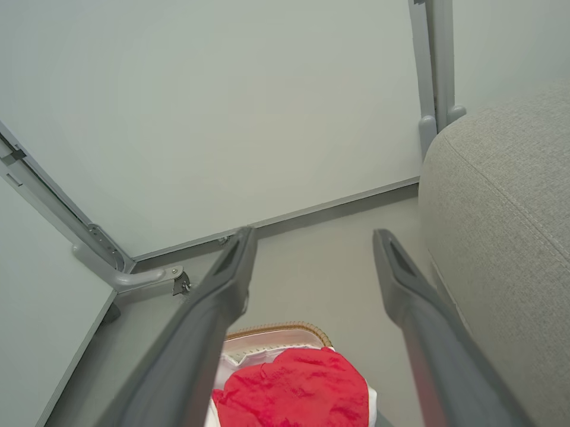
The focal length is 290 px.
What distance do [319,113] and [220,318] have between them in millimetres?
649

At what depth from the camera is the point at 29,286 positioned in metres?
0.64

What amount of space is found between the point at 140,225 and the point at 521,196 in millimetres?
899

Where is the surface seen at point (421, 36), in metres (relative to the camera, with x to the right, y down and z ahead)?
(0.277, -0.362, 0.567)

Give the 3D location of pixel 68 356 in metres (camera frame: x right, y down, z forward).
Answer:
(-0.496, 0.328, 0.680)

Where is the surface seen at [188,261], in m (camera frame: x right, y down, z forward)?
(-0.312, 0.158, 0.968)

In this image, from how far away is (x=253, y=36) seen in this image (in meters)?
0.58

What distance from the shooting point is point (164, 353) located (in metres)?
0.07

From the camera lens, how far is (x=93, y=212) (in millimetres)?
856

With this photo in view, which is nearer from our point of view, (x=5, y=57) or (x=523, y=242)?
(x=523, y=242)

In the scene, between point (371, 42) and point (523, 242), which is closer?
point (523, 242)

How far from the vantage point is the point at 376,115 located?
0.66m

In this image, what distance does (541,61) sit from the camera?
573mm

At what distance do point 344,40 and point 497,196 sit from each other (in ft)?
1.50

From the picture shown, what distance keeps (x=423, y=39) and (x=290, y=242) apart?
1.936 ft

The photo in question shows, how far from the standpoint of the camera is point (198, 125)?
2.285ft

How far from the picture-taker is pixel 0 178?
0.65m

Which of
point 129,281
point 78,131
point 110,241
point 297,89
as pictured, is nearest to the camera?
point 297,89

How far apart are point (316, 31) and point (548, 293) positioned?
0.58m

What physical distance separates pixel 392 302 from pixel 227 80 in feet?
2.14

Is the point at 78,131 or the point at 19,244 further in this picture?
the point at 78,131

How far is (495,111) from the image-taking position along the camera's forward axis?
1.195ft

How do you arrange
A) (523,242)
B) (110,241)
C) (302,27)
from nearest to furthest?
(523,242)
(302,27)
(110,241)
